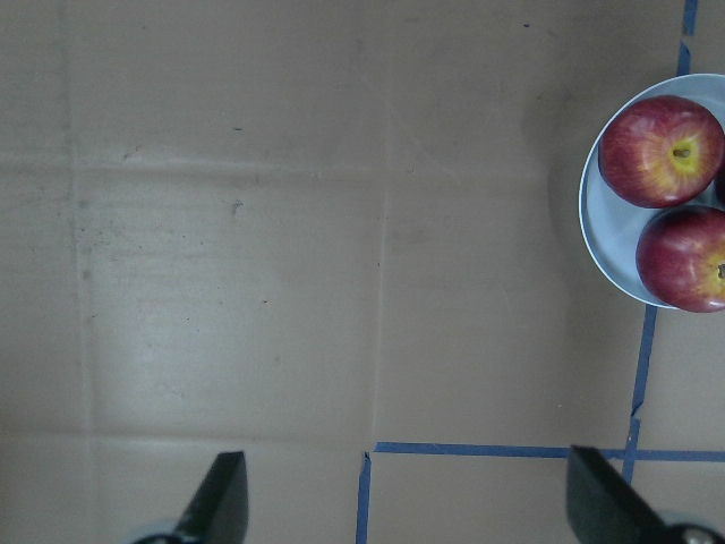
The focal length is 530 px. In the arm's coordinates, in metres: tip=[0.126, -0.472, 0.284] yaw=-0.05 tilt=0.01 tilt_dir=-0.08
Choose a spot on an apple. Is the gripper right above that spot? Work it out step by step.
Apple: pixel (663, 146)
Spot straight below the gripper: (376, 302)
Gap right in the picture ≈ 0.194 m
Gap up in the picture ≈ 0.116 m
Picture right, in the arm's axes = (cos(yaw), sin(yaw)) = (cos(-0.05), sin(-0.05)) = (0.999, -0.050)
Picture up, in the arm's axes = (-sin(yaw), cos(yaw)) = (0.050, 0.999)
Move = gap right * picture right + gap up * picture up = 0.194 * (0.999, -0.050) + 0.116 * (0.050, 0.999) = (0.200, 0.106) m
Target = tip + move = (0.126, -0.472) + (0.200, 0.106) = (0.326, -0.366) m
Distance to move = sqrt(0.200^2 + 0.106^2) = 0.226 m
Lined up (within 0.02 m)? 0.226 >= 0.02, so no
